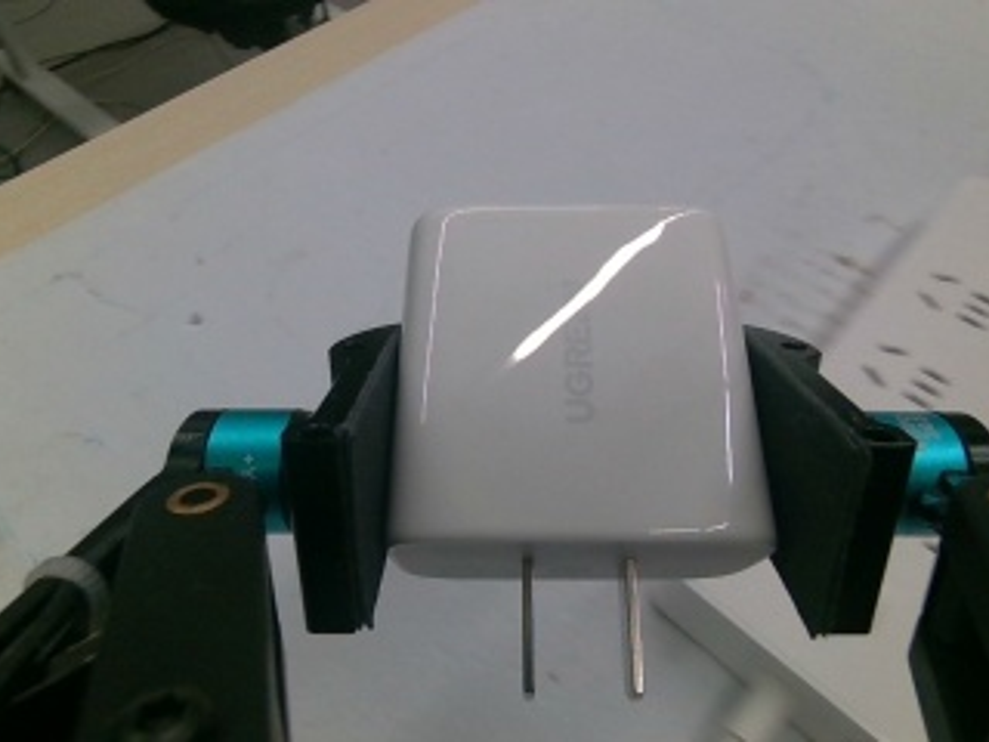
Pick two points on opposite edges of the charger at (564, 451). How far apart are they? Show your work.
Physical size: about 4.7 cm
Endpoints: (397, 451), (761, 451)
Size in pixels = 761 - 397 = 364 px
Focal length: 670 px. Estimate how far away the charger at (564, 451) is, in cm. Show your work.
Distance from the camera = focal length * physical size / size in pixels = 670 * 4.7 / 364 = 8.7 cm
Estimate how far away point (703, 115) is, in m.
0.328
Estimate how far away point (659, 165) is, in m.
0.307
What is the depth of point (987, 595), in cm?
6.0
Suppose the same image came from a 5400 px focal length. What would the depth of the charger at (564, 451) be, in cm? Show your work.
Distance from the camera = focal length * physical size / size in pixels = 5400 * 4.7 / 364 = 69.7 cm
